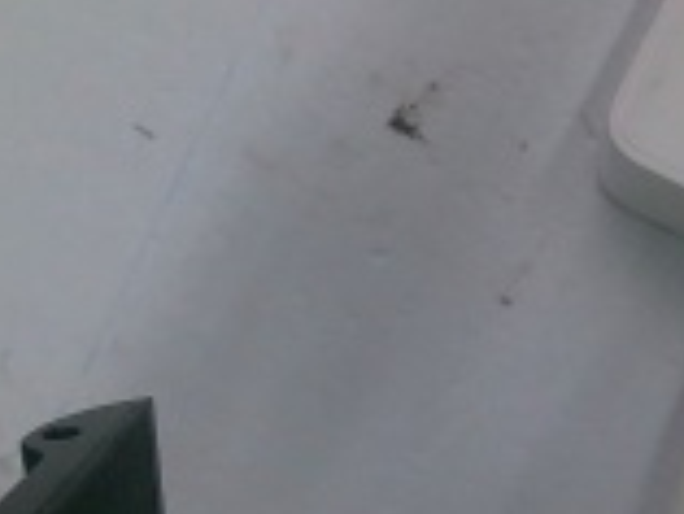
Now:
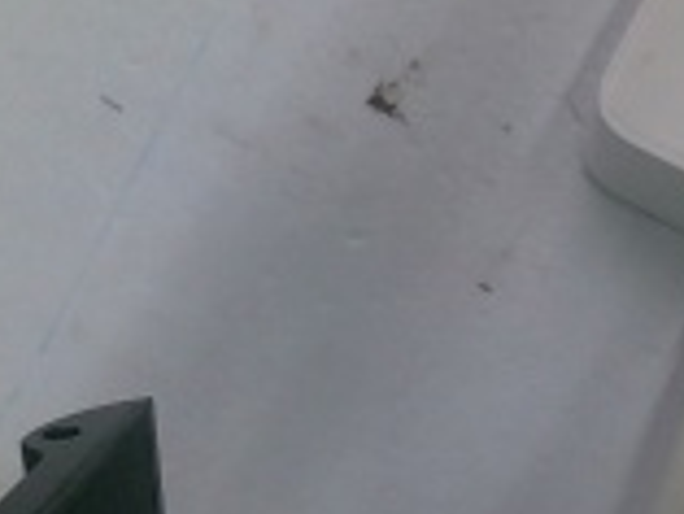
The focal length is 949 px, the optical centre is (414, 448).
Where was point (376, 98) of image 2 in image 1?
[397, 119]
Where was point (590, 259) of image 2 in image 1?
[606, 271]
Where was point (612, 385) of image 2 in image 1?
[629, 393]
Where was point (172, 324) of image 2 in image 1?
[206, 342]
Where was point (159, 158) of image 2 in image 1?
[190, 183]
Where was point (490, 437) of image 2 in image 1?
[512, 445]
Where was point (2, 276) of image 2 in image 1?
[45, 299]
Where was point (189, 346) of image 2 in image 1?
[223, 362]
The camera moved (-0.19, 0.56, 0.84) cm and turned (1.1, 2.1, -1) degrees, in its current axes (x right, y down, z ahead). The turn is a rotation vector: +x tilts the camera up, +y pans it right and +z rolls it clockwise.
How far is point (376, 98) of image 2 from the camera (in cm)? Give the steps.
In image 1: (397, 119)
Lens distortion: small
With the camera's turn undone = (397, 119) rotated by (-1.1, -2.1, 1) degrees = (368, 138)
Disparity in y = 138 − 98 = 40 px
Pixels from centre = 138 − 448 = -310 px
Depth = (focal length × move down − pixels from centre × move ahead) ÷ disparity = (949 × 0.56 − (-310) × 0.84) ÷ 40 = (531.44 − (-260.4)) ÷ 40 = 791.84 ÷ 40 = 19.8 cm
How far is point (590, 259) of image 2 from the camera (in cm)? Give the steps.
In image 1: (606, 271)
Lens distortion: small
With the camera's turn undone = (606, 271) rotated by (-1.1, -2.1, 1) degrees = (572, 294)
Disparity in y = 294 − 259 = 35 px
Pixels from centre = 294 − 448 = -154 px
Depth = (focal length × move down − pixels from centre × move ahead) ÷ disparity = (949 × 0.56 − (-154) × 0.84) ÷ 35 = (531.44 − (-129.36)) ÷ 35 = 660.8 ÷ 35 = 18.9 cm
